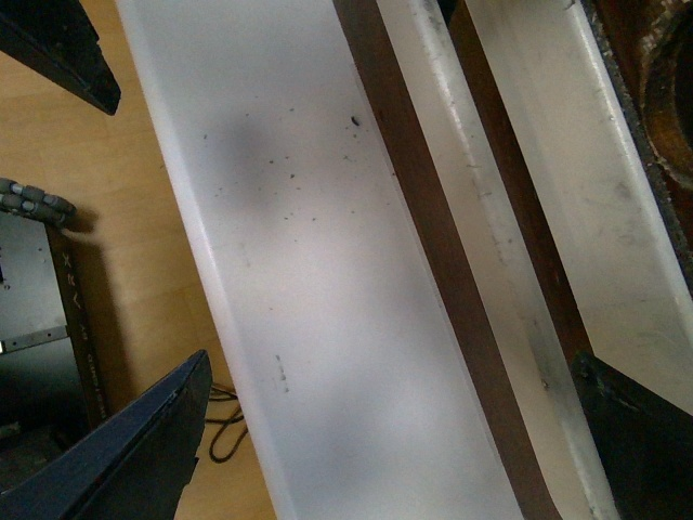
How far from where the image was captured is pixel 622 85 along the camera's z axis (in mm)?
87

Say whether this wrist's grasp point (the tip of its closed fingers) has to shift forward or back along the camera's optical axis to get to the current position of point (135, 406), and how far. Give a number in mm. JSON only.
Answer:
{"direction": "back", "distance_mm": 23}

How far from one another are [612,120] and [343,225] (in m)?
0.153

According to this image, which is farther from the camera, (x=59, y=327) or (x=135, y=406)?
(x=59, y=327)

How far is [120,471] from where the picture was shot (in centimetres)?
6.6

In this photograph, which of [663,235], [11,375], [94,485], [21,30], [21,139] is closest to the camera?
[94,485]

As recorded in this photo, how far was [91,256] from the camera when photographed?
896mm

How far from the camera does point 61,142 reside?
0.907 m

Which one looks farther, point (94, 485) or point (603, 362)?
point (603, 362)

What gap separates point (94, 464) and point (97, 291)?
953 millimetres

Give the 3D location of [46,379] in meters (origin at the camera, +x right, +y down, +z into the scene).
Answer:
(-0.523, 0.199, 0.741)

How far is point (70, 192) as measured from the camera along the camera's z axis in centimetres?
90.2

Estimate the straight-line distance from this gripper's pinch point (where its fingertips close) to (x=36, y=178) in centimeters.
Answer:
104.2

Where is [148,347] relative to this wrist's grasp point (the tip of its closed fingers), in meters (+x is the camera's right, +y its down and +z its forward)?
(-0.423, 0.149, 0.799)

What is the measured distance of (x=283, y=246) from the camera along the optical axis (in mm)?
219

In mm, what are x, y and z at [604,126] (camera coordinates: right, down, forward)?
(53, -28, 87)

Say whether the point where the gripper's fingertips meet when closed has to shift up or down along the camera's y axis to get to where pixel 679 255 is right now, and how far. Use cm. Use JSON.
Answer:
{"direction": "up", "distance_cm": 2.5}

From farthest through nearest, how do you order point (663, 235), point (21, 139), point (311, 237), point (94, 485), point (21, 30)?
point (21, 139) > point (311, 237) > point (21, 30) > point (663, 235) > point (94, 485)

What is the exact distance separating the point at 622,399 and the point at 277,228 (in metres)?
0.169

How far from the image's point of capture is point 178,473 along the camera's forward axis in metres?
0.084

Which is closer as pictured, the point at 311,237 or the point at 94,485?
the point at 94,485

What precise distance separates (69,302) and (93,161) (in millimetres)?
310

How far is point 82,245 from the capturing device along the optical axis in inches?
35.20

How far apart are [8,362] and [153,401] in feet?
2.821

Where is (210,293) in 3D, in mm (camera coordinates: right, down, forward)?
(-65, 13, 207)

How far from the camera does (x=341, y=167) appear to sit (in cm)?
23.2

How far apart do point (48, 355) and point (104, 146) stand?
45.1 centimetres
